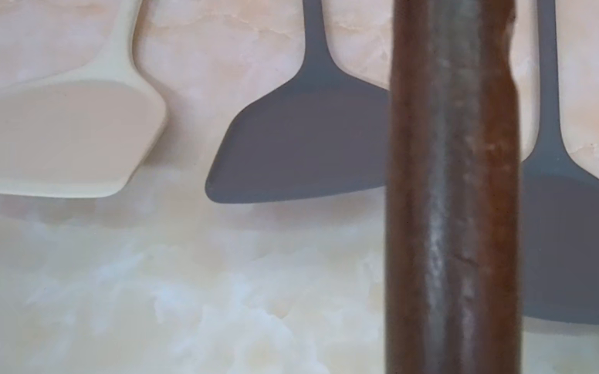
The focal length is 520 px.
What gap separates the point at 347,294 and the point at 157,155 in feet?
0.40

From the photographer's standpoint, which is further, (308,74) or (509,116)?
(308,74)

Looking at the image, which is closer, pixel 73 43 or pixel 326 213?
pixel 326 213

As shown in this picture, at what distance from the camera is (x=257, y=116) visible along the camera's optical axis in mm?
286

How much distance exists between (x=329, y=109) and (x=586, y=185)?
0.14 meters

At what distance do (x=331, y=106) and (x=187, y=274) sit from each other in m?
0.10

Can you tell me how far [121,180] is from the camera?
24.7cm

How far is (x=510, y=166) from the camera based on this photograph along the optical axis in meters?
0.07

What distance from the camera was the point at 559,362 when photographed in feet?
0.72

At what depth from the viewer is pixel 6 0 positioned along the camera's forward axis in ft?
1.18

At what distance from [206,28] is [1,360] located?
18.5 cm

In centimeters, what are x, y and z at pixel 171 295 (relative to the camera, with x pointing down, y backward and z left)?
(4.9, -27.0, 5.6)

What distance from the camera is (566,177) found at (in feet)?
0.81

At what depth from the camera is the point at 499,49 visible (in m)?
0.07

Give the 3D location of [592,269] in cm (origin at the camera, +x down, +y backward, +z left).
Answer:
(3.3, -20.0, -12.6)

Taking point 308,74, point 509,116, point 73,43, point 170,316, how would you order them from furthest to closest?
point 73,43 > point 308,74 > point 170,316 > point 509,116

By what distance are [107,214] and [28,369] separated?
7.2 cm

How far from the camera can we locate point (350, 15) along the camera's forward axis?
0.32m

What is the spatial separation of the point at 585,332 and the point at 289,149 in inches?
6.55

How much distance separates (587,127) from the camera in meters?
0.27

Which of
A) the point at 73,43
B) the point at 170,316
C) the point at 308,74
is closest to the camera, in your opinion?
the point at 170,316

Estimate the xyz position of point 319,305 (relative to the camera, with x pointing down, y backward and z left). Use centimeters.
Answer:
(5.3, -25.4, -1.1)
